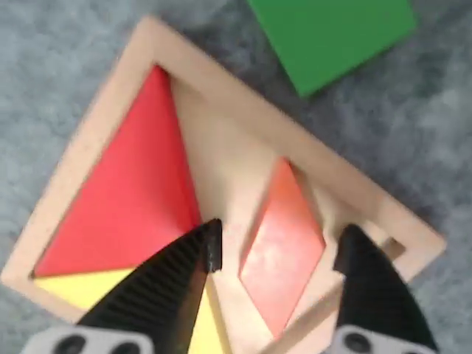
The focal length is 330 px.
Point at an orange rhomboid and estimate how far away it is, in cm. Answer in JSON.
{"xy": [284, 254], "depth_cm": 12.3}
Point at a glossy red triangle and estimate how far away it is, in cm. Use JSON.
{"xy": [125, 192], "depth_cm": 12.2}
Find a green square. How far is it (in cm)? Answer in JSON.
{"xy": [331, 33], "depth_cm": 9.3}
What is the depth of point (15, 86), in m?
0.122
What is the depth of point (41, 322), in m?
0.166
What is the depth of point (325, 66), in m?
0.097
